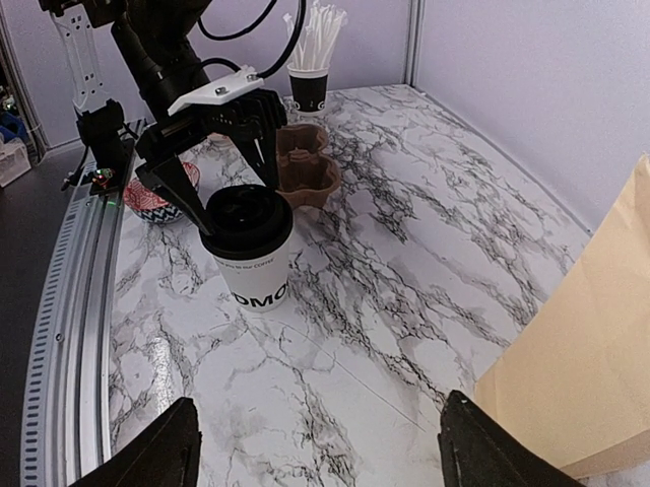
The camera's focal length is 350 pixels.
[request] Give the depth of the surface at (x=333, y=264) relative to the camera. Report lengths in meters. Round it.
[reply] ~0.43 meters
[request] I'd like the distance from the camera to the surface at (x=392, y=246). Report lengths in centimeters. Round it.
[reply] ~45 centimeters
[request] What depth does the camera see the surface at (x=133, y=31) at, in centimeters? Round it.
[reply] ~22 centimeters
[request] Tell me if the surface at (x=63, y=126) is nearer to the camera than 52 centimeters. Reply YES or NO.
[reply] NO
